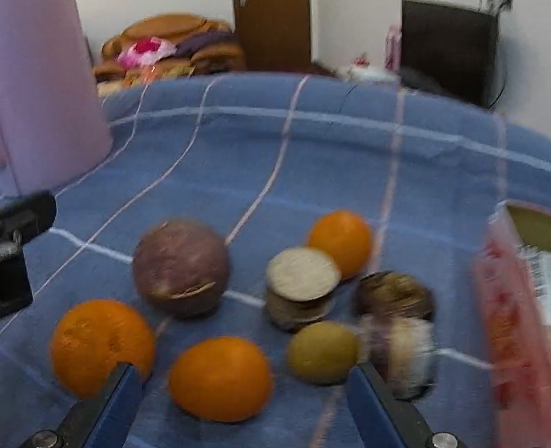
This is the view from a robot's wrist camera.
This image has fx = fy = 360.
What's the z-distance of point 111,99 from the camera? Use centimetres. approximately 39.7 centimetres
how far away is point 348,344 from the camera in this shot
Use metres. approximately 0.137 metres
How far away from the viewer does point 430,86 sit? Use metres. approximately 1.604 metres
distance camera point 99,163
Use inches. approximately 13.3 inches
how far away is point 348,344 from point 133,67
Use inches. approximately 132.2 inches
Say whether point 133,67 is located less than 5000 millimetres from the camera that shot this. yes
